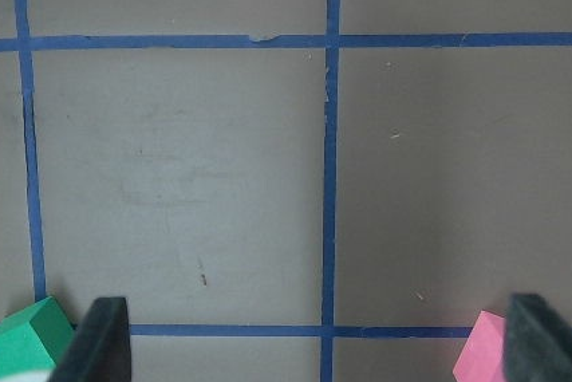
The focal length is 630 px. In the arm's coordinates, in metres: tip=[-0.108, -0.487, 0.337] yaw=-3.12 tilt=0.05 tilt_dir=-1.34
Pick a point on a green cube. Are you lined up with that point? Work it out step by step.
Green cube: pixel (32, 339)
Spot straight below the gripper: (300, 139)
Error right in the picture ≈ -0.204 m
Error up in the picture ≈ -0.146 m
Picture right, in the arm's axes = (cos(yaw), sin(yaw)) = (cos(-3.12), sin(-3.12)) = (-1.000, -0.022)
Picture up, in the arm's axes = (-sin(yaw), cos(yaw)) = (0.022, -1.000)
Move = error right × picture right + error up × picture up = -0.204 × (-1.000, -0.022) + (-0.146) × (0.022, -1.000) = (0.201, 0.150) m
Goal = tip + move = (-0.108, -0.487) + (0.201, 0.150) = (0.093, -0.337) m
Length of the move = √(0.201² + 0.150²) = 0.251 m
Lined up (within 0.02 m)? 0.251 ≥ 0.02, so no
